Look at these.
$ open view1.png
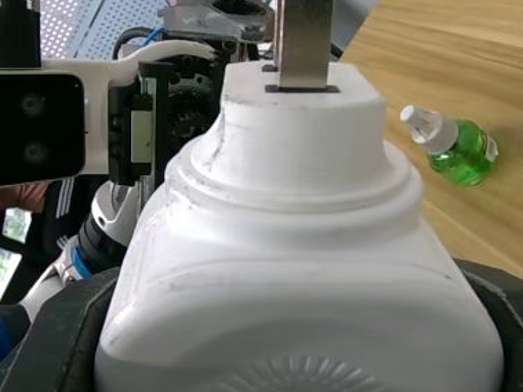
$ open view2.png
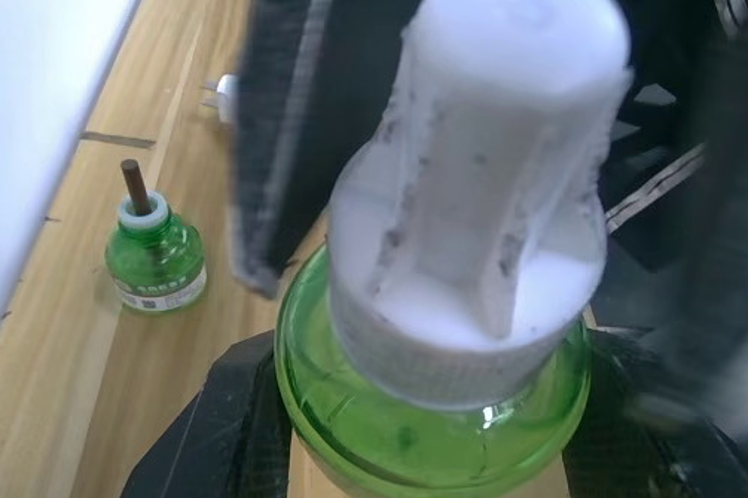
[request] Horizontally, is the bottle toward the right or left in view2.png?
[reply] Left
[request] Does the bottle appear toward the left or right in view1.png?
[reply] Right
